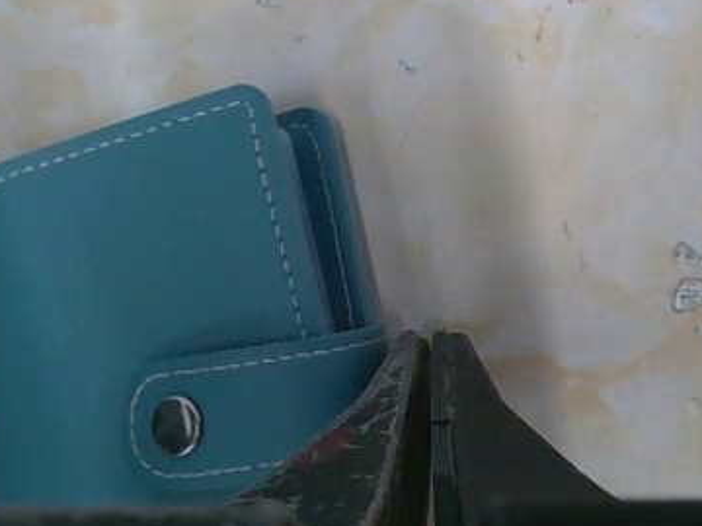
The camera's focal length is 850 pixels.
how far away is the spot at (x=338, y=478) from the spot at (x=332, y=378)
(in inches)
2.1 inches
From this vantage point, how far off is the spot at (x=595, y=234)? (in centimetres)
14.5 centimetres
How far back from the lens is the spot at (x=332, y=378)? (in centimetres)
13.7 centimetres
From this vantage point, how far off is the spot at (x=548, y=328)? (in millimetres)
147 millimetres
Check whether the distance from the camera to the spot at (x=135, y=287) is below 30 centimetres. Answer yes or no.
yes
